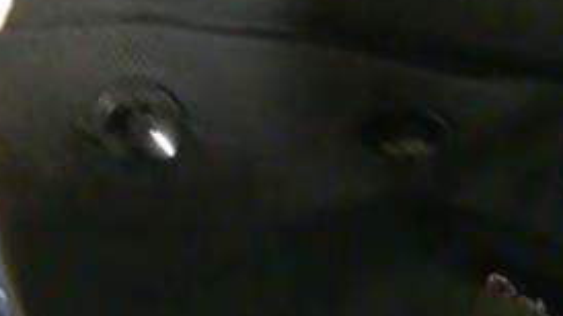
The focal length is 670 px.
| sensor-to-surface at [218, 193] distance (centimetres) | 11.9 |
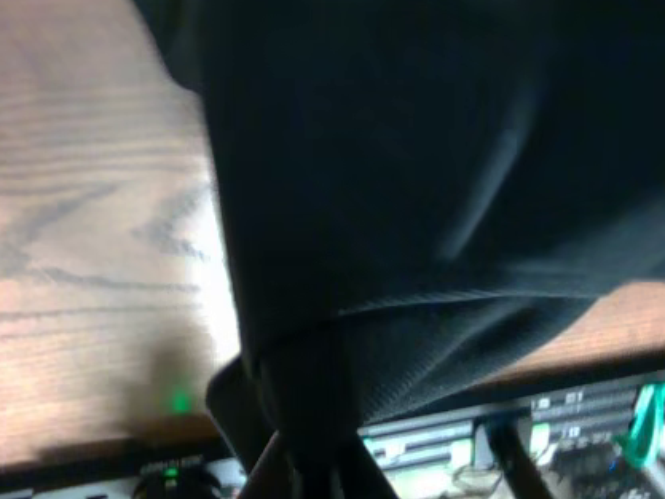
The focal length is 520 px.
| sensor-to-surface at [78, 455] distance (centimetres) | 37.2 |
